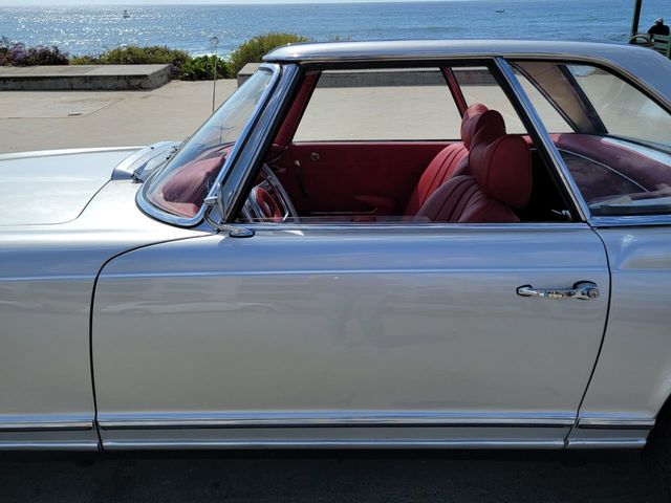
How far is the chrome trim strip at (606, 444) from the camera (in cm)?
117.5
